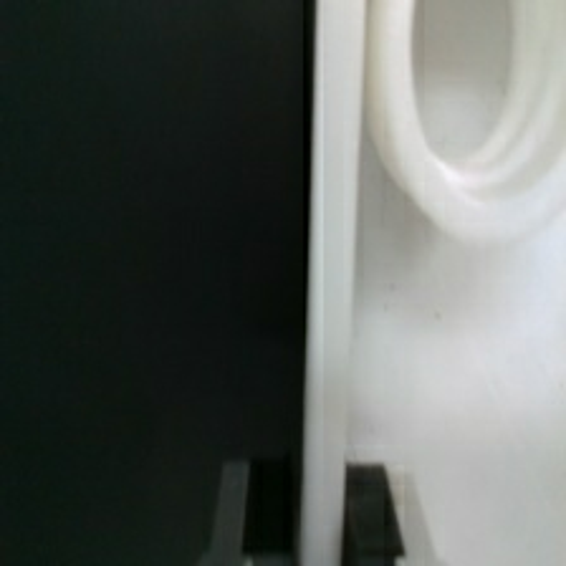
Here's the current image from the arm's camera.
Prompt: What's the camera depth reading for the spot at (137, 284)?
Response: around 4.5 inches

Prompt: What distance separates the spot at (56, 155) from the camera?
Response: around 4.3 inches

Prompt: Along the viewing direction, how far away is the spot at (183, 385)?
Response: around 4.6 inches

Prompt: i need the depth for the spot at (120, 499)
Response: around 4.8 inches

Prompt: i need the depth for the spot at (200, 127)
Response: around 4.2 inches

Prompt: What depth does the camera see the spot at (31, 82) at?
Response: around 4.2 inches

